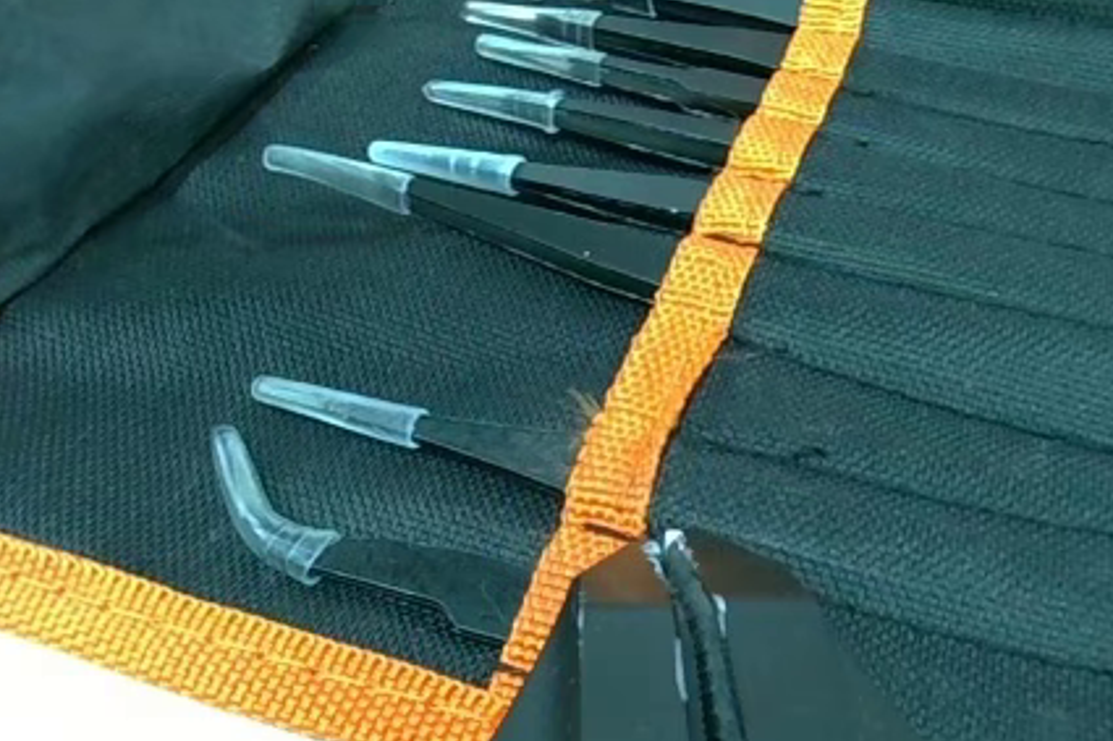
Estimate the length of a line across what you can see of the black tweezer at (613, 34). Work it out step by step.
Actual span ≈ 5.4 cm
Edge pixels: (465, 18), (783, 54)
Span in pixels = √((783 − 465)² + (54 − 18)²) = 320 px
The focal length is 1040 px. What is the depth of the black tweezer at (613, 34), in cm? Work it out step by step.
Distance = focal length × actual span ÷ span in pixels = 1040 × 5.4 ÷ 320 = 17.6 cm
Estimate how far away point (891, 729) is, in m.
0.068
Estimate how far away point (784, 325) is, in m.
0.130
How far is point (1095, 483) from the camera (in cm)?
11.5
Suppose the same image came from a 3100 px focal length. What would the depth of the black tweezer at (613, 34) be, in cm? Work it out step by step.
Distance = focal length × actual span ÷ span in pixels = 3100 × 5.4 ÷ 320 = 52.3 cm
